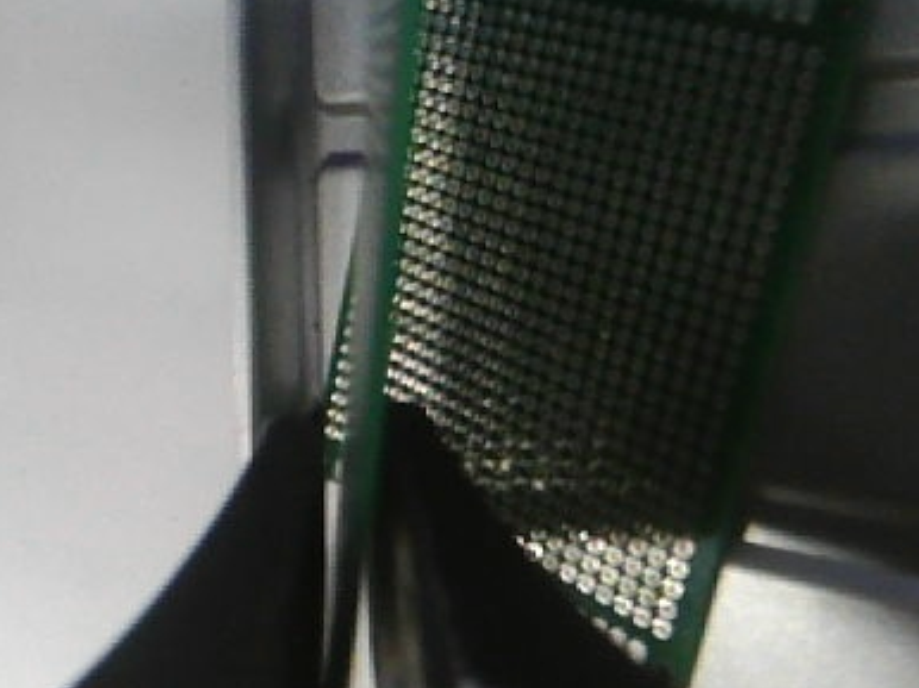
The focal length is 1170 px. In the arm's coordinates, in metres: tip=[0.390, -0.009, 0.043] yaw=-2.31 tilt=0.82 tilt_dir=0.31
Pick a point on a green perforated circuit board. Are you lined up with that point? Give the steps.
Green perforated circuit board: pixel (617, 253)
Where the gripper would land if it went straight down: (564, 436)
Error right in the picture ≈ 0.009 m
Error up in the picture ≈ 0.023 m
Picture right, in the arm's axes = (cos(yaw), sin(yaw)) = (cos(-2.31), sin(-2.31)) = (-0.674, -0.739)
Picture up, in the arm's axes = (-sin(yaw), cos(yaw)) = (0.739, -0.674)
Move = error right · picture right + error up · picture up = 0.009 · (-0.674, -0.739) + 0.023 · (0.739, -0.674) = (0.011, -0.022) m
Goal = tip + move = (0.390, -0.009) + (0.011, -0.022) = (0.401, -0.031) m
Length of the move = √(0.011² + (-0.022)²) = 0.025 m
Lined up (within 0.02 m)? 0.025 ≥ 0.02, so no
